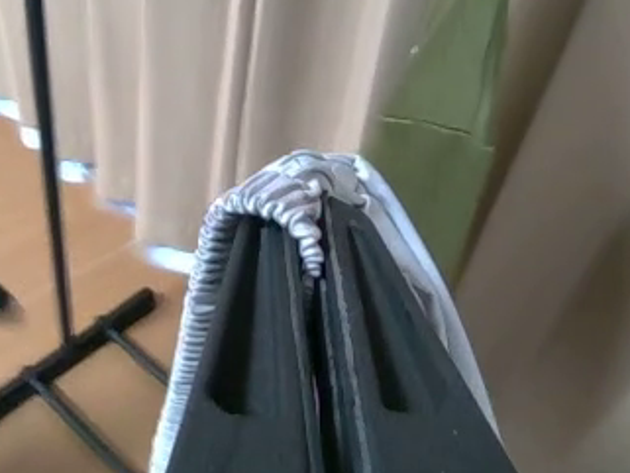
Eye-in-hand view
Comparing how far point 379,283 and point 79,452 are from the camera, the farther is point 79,452.
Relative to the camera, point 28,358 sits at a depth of 102.9 centimeters.
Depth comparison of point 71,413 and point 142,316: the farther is point 142,316.
